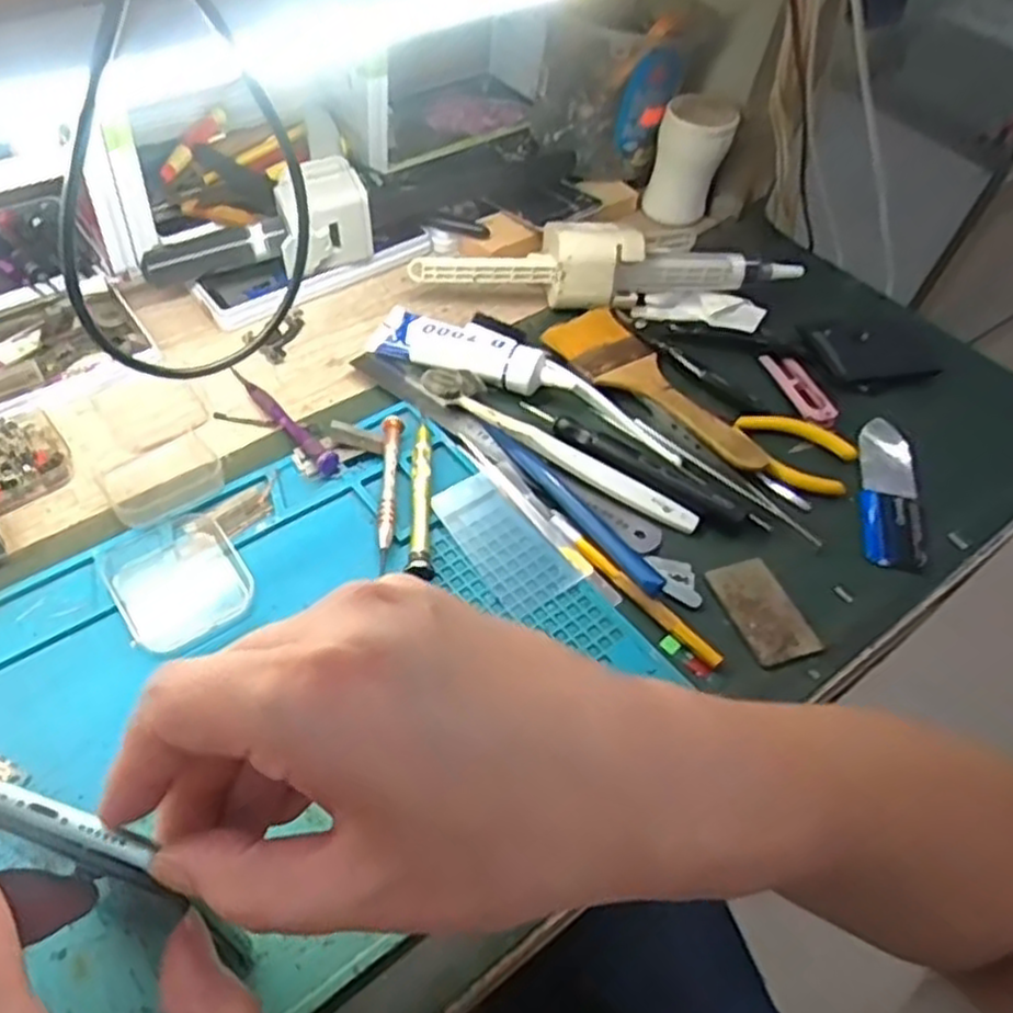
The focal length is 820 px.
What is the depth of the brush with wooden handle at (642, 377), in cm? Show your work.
Opposite edges: (569, 320), (760, 471)
Actual span parallel to the image plane: about 15.7 cm
Apparent span = sqrt((760 - 569)^2 + (471 - 320)^2) = 243 px
Distance = focal length * actual span / apparent span = 820 * 15.7 / 243 = 53.0 cm
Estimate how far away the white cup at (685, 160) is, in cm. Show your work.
Opposite edges: (710, 94), (662, 224)
Actual span parallel to the image plane: about 11.0 cm
Apparent span = sqrt((710 - 662)^2 + (224 - 94)^2) = 139 px
Distance = focal length * actual span / apparent span = 820 * 11.0 / 139 = 64.9 cm
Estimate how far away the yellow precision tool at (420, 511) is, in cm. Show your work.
Opposite edges: (419, 424), (424, 580)
Actual span parallel to the image plane: about 8.8 cm
Apparent span = sqrt((424 - 419)^2 + (580 - 424)^2) = 156 px
Distance = focal length * actual span / apparent span = 820 * 8.8 / 156 = 46.3 cm
